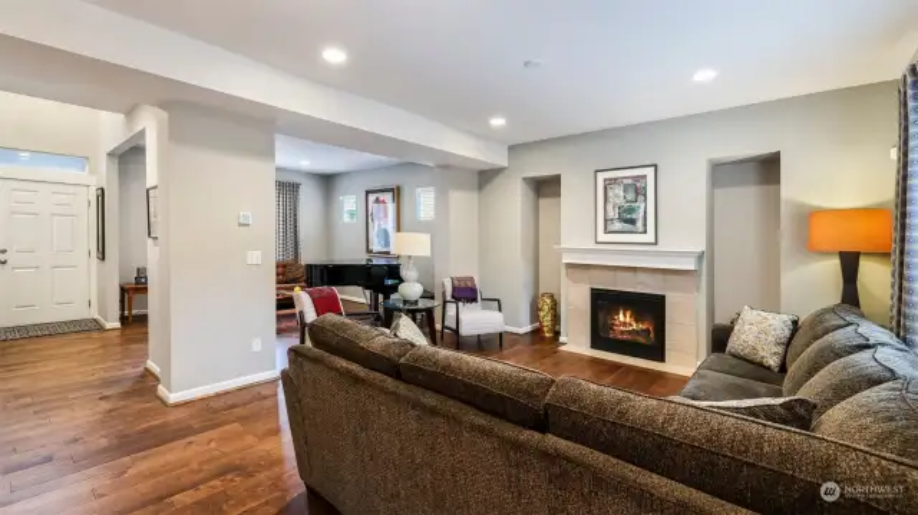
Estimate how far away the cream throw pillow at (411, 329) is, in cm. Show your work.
Endpoints: (391, 324), (429, 342)
Real span ≈ 22.4 cm
Apparent span = sqrt((429 - 391)^2 + (342 - 324)^2) = 42 px
Focal length ≈ 440 px
Depth = focal length * real span / apparent span = 440 * 22.4 / 42 = 234.7 cm
